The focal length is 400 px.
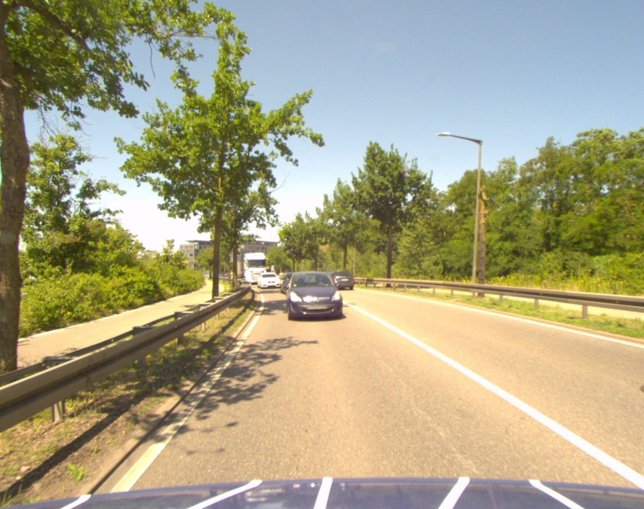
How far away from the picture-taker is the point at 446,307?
606 inches

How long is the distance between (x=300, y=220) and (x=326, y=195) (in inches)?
429

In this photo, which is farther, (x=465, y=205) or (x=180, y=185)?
(x=465, y=205)

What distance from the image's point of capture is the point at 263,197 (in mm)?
26600

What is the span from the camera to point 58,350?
7944 mm

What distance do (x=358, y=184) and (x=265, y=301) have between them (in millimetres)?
11855

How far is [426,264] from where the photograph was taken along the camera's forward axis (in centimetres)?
4046

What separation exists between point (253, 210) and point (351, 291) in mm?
8491

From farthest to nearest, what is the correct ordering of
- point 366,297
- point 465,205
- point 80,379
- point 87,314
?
point 465,205
point 366,297
point 87,314
point 80,379

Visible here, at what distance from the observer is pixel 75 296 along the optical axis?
10.8m

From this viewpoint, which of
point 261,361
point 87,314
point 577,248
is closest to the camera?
point 261,361

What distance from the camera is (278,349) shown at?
839 cm

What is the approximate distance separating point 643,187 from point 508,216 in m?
9.16

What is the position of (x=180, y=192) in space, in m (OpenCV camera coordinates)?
(-4.74, -2.04, 13.77)

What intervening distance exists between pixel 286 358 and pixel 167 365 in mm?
2118

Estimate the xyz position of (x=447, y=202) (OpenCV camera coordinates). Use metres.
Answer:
(15.58, -6.39, 50.25)

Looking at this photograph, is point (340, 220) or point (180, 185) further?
point (340, 220)

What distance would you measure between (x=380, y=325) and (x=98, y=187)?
12.2 meters

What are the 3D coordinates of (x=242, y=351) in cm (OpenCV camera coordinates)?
(-166, 203, 832)

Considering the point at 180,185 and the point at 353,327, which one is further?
the point at 180,185

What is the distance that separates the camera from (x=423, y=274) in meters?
41.3

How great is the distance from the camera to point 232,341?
9.16 metres

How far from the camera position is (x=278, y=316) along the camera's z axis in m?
14.3
